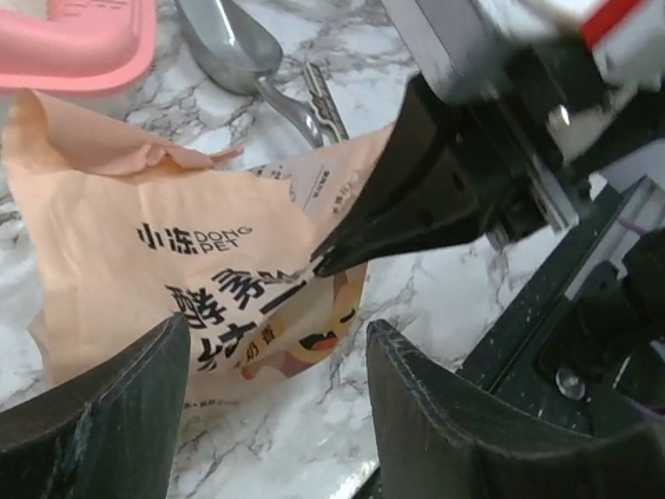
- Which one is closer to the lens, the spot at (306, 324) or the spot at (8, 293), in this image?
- the spot at (306, 324)
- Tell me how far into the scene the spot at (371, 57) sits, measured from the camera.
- 665 mm
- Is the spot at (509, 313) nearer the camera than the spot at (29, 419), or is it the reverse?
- the spot at (29, 419)
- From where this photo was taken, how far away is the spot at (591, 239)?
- 643 mm
